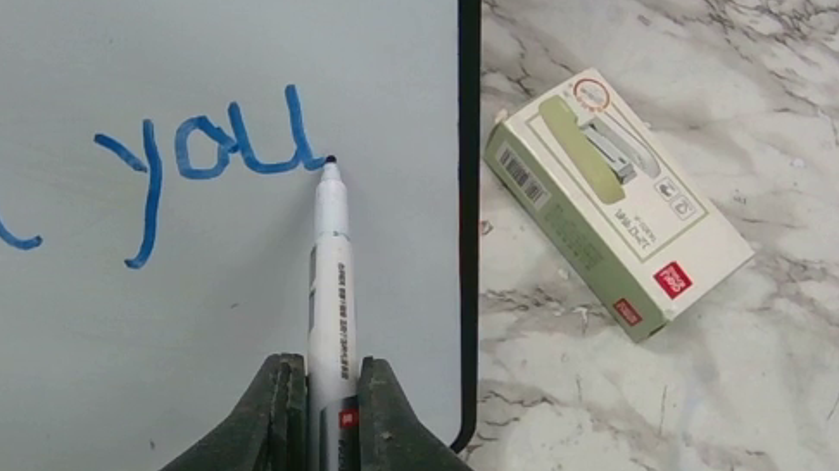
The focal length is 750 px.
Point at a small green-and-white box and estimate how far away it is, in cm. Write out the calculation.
Location: (651, 247)
Edges: (531, 100), (696, 299)
Apparent size = √((696 - 531)² + (299 - 100)²) = 259 px
Actual size ≈ 10.9 cm
Distance from the camera = focal length × actual size / apparent size = 750 × 10.9 / 259 = 31.6 cm
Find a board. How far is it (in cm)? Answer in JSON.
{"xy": [6, 76], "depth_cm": 16.3}
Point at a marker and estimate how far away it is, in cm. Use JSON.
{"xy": [335, 416], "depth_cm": 13.2}
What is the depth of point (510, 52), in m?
0.374
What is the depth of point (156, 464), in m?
0.244
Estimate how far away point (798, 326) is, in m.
0.344
